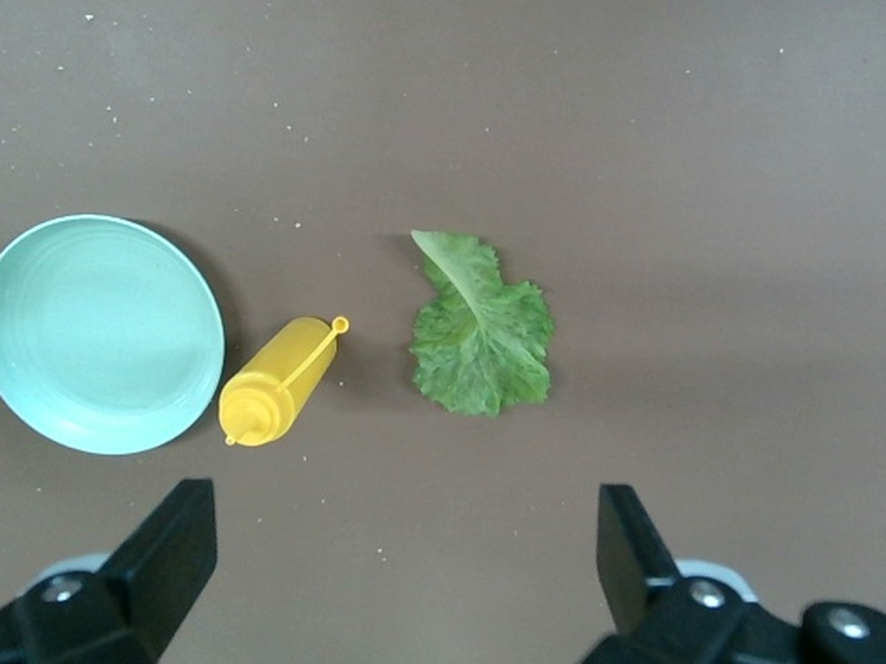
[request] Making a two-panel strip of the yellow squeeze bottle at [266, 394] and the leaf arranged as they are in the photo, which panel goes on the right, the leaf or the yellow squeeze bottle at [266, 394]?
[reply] the leaf
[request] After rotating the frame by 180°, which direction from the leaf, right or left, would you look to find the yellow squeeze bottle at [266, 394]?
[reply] right
